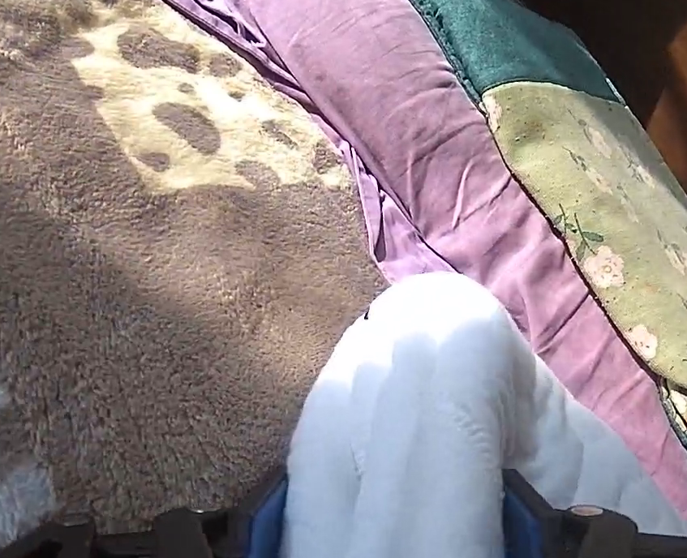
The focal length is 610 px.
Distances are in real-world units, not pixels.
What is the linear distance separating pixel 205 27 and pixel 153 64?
58 mm

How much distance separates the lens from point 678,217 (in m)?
0.400

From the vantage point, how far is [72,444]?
0.116 m

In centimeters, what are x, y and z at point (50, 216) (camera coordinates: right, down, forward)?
(-7.9, -1.8, 14.9)

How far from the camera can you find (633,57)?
0.527m

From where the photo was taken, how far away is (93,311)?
142mm

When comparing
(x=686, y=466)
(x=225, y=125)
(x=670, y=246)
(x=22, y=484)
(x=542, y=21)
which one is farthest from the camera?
(x=542, y=21)

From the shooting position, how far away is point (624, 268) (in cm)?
31.0

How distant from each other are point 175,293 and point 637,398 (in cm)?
24.3

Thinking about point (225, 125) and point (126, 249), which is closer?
point (126, 249)

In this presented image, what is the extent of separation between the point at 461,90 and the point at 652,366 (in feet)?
0.607

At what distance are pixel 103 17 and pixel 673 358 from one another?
329 millimetres

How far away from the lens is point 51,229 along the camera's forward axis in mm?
147

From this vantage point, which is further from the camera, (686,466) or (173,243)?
(686,466)

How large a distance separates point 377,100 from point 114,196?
0.171 m

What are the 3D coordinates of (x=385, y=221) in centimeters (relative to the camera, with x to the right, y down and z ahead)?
(2.1, -2.9, 30.0)

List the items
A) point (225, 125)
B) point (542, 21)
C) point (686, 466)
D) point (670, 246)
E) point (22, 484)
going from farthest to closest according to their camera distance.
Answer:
point (542, 21) → point (670, 246) → point (686, 466) → point (225, 125) → point (22, 484)

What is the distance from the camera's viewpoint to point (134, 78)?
218 mm

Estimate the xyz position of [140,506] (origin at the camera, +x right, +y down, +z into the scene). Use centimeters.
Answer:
(-4.4, 4.7, 11.8)

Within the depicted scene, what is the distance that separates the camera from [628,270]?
12.21 inches

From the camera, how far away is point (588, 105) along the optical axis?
1.280 ft

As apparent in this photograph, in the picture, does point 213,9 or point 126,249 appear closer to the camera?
point 126,249

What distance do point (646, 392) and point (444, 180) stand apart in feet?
0.516
